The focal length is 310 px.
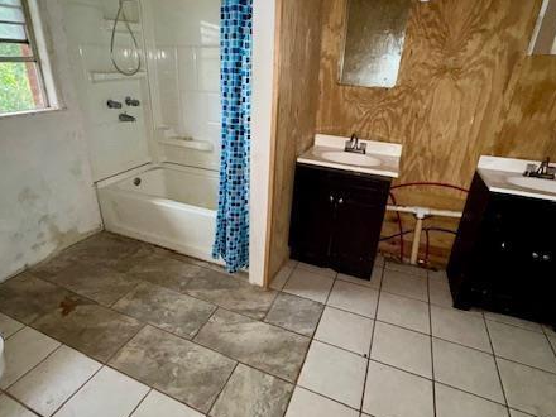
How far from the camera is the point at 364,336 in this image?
1.87 m

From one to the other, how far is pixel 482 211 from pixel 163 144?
272 centimetres

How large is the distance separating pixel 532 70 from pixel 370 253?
1.46 m

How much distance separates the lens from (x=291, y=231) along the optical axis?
2399 mm

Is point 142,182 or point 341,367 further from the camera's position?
point 142,182

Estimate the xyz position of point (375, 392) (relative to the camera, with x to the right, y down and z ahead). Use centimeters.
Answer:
(46, 88, 156)

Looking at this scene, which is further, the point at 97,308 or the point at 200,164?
the point at 200,164

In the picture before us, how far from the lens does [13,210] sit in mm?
2014

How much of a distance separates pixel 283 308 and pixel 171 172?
1866 mm

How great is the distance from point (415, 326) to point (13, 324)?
2.37m

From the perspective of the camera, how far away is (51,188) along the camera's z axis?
2230 millimetres

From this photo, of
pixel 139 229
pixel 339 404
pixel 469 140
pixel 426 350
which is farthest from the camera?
pixel 139 229

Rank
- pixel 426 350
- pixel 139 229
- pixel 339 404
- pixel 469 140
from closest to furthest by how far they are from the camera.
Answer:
1. pixel 339 404
2. pixel 426 350
3. pixel 469 140
4. pixel 139 229

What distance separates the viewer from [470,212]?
84.6 inches

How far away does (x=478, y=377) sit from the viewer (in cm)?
169

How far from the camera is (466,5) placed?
193cm

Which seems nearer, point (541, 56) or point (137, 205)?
point (541, 56)

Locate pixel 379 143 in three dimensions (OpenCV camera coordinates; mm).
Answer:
(738, -484, 2358)

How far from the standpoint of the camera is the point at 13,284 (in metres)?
2.03

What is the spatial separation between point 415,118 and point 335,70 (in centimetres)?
66

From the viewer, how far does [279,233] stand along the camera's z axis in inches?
87.0

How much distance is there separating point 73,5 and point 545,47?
9.95ft

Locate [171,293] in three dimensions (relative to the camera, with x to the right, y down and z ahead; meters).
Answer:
(-0.72, 0.56, 2.06)
